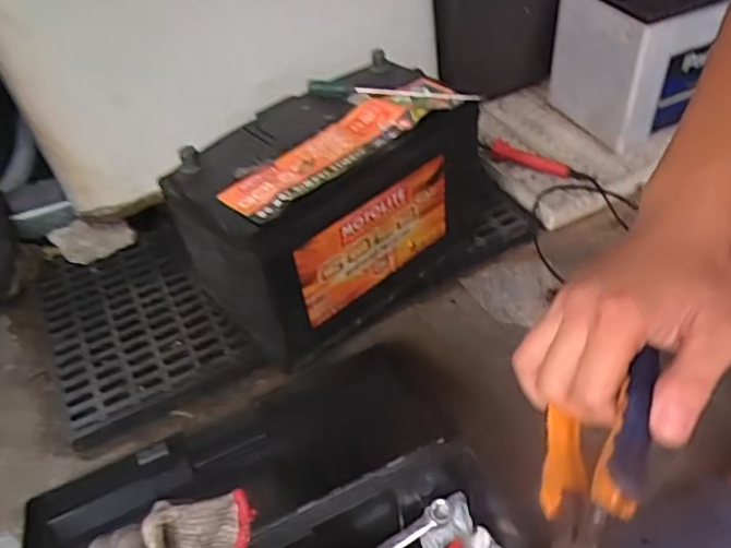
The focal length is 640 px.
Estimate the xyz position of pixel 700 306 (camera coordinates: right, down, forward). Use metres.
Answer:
(0.170, 0.016, 0.322)

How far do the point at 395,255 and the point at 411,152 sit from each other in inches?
4.72

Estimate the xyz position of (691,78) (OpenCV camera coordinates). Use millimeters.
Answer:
(424, -255, 829)

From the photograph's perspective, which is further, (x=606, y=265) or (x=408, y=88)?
(x=408, y=88)

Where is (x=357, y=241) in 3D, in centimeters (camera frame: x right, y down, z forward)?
(-0.8, -3.2, 64.0)

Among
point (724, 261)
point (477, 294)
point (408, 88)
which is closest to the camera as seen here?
point (724, 261)

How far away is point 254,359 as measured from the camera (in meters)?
0.723

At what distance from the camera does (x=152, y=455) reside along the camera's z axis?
631mm

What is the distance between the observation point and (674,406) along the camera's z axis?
319 millimetres

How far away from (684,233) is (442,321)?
428mm

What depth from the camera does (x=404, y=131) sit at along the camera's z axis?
635 millimetres

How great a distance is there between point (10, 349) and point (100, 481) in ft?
0.901

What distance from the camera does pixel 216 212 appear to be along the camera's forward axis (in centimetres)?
57.2

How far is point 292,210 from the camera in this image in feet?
1.856

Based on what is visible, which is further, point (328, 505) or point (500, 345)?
point (500, 345)

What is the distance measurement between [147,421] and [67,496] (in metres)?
0.108

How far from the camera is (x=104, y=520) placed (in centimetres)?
61.2

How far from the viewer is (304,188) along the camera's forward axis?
575 millimetres

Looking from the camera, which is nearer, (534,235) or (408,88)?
(408,88)

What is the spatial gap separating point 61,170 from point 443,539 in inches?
23.06

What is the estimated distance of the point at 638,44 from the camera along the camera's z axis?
0.776m

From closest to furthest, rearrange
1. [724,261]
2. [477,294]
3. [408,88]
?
[724,261] < [408,88] < [477,294]

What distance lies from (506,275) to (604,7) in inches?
13.53
